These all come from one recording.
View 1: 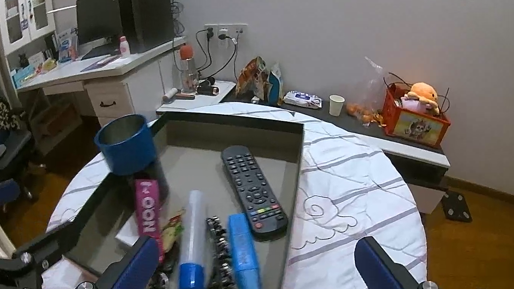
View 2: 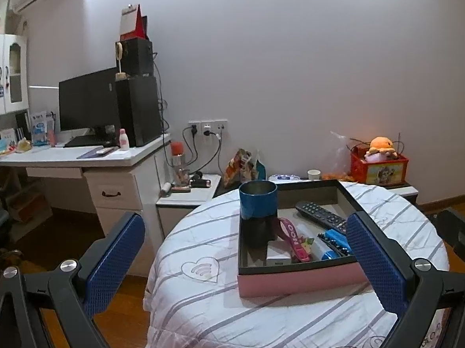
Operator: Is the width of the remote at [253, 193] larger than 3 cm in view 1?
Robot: Yes
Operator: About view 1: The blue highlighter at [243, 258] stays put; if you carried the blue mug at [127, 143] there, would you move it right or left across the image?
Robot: Right
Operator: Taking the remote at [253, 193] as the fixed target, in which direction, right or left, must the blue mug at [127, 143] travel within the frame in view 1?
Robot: Right
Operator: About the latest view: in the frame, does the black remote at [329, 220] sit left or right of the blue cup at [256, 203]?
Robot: Right
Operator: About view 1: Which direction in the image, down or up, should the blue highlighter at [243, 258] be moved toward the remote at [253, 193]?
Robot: Up
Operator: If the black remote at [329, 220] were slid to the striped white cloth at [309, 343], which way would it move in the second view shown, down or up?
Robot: Down
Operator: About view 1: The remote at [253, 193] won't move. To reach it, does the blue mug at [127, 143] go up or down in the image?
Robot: Down
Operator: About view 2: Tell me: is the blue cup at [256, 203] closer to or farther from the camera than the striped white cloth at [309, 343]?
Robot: Farther
